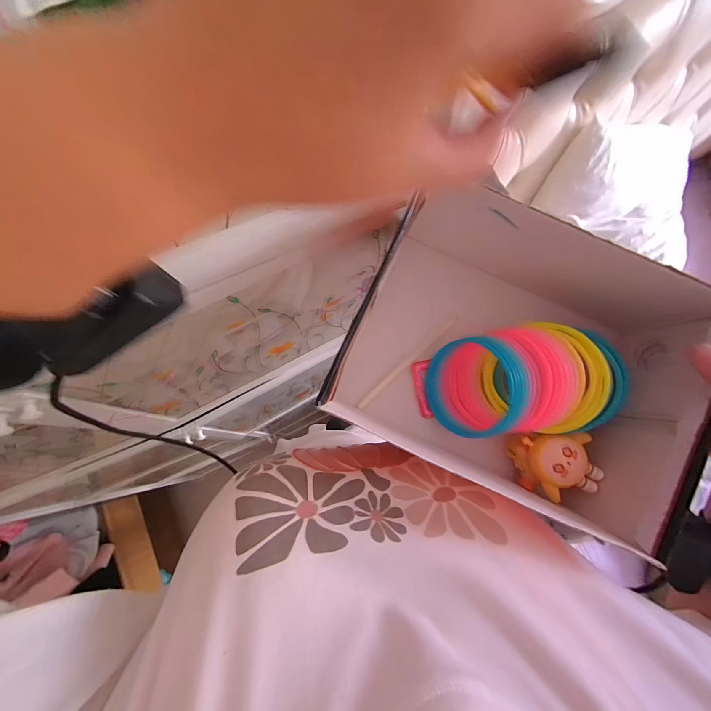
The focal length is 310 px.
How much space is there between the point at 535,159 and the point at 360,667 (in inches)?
33.13

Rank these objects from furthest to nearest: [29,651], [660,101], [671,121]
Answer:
[671,121] → [660,101] → [29,651]

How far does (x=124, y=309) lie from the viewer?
0.14 m

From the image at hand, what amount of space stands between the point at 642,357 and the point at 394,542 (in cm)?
26.9

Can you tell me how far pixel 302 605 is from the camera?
0.16m

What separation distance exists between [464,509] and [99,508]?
3.477ft

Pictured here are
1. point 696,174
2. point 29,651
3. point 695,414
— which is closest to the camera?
point 29,651

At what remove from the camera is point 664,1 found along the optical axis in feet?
1.69

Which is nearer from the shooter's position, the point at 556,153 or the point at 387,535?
the point at 387,535

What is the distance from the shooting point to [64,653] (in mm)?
150

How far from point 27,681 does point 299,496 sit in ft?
0.45

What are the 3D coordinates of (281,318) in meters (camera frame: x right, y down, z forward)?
(-0.082, -0.041, 0.344)

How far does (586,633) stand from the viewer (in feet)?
0.57

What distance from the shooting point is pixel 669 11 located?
51.9 centimetres

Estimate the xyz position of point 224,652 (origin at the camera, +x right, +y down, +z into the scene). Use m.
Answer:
(-0.061, 0.138, 0.144)

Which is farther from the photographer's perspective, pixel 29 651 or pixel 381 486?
pixel 381 486

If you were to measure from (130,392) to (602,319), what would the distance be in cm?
47.6

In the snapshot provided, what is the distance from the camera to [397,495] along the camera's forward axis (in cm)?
22.2

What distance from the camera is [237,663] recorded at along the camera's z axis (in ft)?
0.46

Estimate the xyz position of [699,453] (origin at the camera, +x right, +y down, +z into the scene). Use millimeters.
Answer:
(222, 63, 199)

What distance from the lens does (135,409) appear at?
348 mm

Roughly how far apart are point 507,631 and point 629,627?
8.1 cm

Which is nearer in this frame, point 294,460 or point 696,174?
point 294,460
